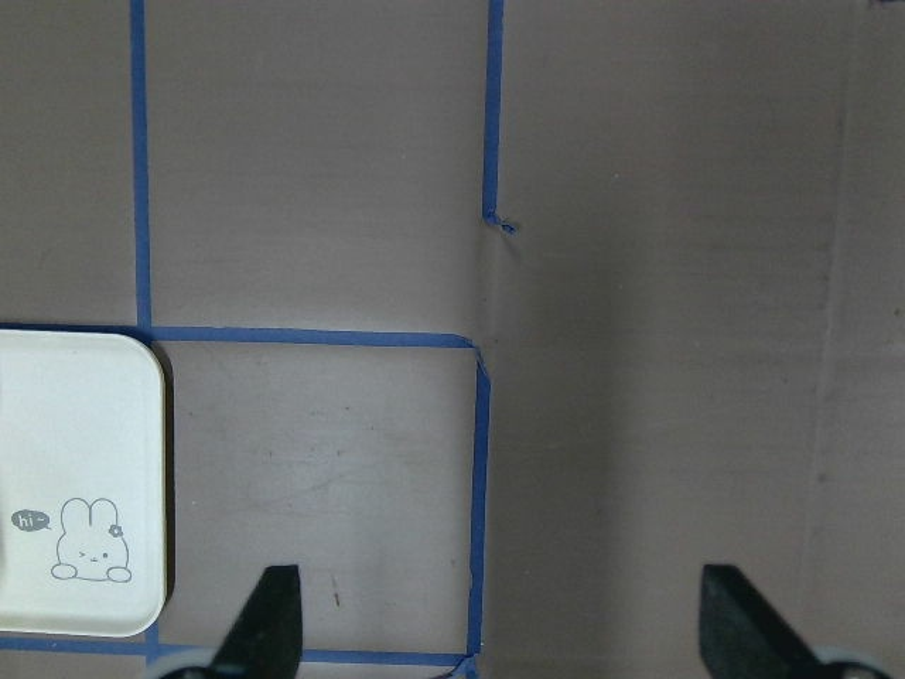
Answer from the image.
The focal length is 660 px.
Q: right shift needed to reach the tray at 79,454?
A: No.
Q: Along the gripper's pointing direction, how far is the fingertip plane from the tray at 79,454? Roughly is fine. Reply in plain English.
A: The fingertips would come level with the tray at 79,454 after a forward move of 31 cm.
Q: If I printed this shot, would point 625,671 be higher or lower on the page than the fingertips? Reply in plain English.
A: In the shot, point 625,671 appears lower than the fingertips.
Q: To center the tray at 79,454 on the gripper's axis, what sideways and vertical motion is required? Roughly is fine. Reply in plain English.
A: In the end effector's frame, pointing the fingers straight at the tray at 79,454 calls for a shift of 29 cm left and 6 cm down.
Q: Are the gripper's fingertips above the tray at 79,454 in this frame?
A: No.
